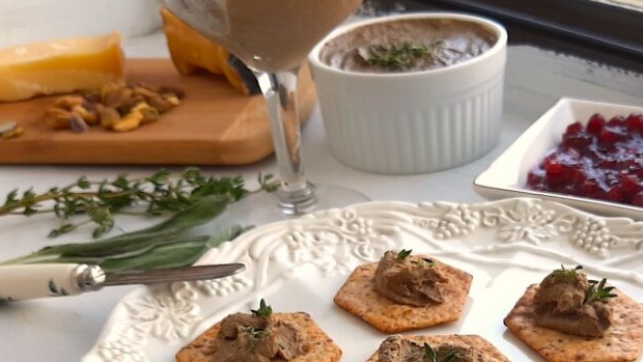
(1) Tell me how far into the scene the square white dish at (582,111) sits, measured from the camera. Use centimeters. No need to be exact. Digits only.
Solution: 53
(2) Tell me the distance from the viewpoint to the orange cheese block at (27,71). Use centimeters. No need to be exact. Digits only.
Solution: 60
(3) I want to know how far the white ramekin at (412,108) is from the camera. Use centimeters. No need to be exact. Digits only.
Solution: 51
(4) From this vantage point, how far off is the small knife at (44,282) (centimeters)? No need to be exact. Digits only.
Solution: 44
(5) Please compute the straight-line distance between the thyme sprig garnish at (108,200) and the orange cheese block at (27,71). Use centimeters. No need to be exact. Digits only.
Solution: 12
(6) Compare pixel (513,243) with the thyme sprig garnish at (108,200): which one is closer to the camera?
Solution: pixel (513,243)
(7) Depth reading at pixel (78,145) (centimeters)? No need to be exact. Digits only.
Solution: 56
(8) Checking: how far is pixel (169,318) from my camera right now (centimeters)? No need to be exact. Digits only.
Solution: 42
